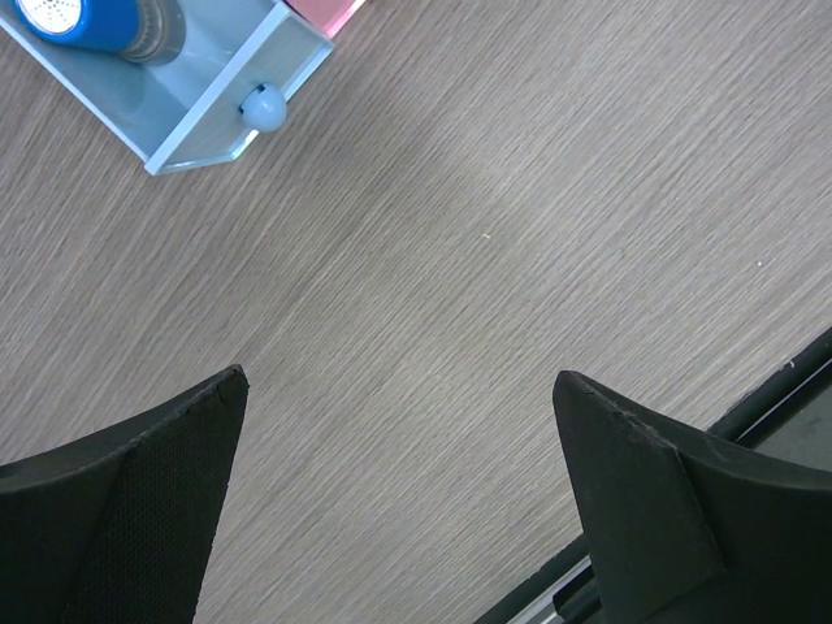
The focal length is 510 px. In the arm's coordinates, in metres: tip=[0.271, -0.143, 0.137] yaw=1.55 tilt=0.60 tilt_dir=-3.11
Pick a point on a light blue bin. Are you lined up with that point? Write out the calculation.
Light blue bin: at (120, 90)
Where the gripper would land if lowered straight down: (415, 284)
Gap right in the image ≈ -0.115 m
Gap up in the image ≈ 0.089 m
Image right, in the arm's axes = (cos(yaw), sin(yaw)) = (cos(1.55), sin(1.55)) = (0.021, 1.000)
Image up, in the arm's axes = (-sin(yaw), cos(yaw)) = (-1.000, 0.021)
Move = gap right × image right + gap up × image up = -0.115 × (0.021, 1.000) + 0.089 × (-1.000, 0.021) = (-0.091, -0.113) m
Goal = tip + move = (0.271, -0.143) + (-0.091, -0.113) = (0.180, -0.256) m
Distance to move = √((-0.091)² + (-0.113)²) = 0.145 m
Lined up (within 0.02 m)? 0.145 ≥ 0.02, so no
